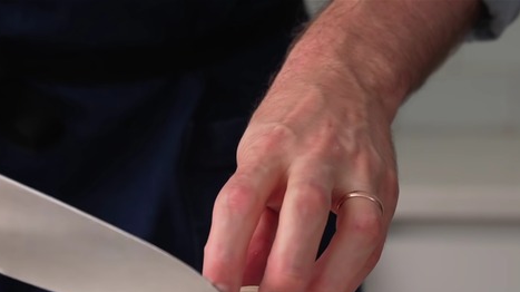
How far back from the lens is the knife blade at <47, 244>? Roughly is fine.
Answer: ~90 cm.
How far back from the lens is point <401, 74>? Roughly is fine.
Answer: ~97 cm.
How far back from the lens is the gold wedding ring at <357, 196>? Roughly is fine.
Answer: ~88 cm.
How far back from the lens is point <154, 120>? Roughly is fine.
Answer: ~110 cm.
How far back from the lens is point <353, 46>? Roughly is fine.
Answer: ~97 cm.
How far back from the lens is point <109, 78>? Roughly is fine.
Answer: ~109 cm.
